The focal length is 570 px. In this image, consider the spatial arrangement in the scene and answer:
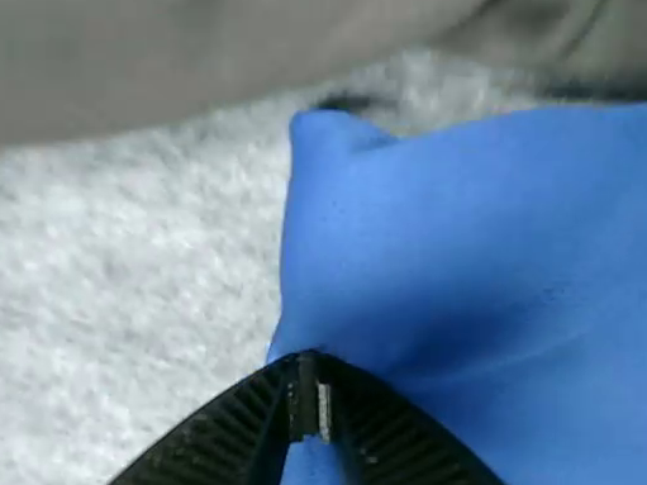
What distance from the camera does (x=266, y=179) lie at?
0.111m

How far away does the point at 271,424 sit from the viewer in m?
0.100

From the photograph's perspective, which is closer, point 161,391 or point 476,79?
point 476,79

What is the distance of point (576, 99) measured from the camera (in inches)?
4.14

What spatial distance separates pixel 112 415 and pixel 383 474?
7.3 cm

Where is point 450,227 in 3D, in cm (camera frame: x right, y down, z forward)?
(2.3, -0.3, 10.6)

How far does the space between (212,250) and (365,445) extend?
0.161 ft

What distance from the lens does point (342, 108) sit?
107mm

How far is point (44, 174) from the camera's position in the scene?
112mm

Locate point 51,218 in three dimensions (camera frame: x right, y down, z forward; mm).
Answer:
(-53, -5, 115)

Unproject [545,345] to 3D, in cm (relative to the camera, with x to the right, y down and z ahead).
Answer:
(4.4, 2.0, 11.4)

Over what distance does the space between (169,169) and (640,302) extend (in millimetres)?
94

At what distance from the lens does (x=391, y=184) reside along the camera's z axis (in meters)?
0.104

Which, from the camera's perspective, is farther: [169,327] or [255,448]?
[169,327]

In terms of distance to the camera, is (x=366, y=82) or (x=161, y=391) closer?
(x=366, y=82)

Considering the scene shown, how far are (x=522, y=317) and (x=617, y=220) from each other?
0.97 inches

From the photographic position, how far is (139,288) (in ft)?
0.395

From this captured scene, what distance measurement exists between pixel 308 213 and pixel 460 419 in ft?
0.175

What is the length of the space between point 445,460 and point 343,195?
1.89 inches

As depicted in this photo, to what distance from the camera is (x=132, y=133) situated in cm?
10.8

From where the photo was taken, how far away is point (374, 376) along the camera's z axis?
0.373 ft
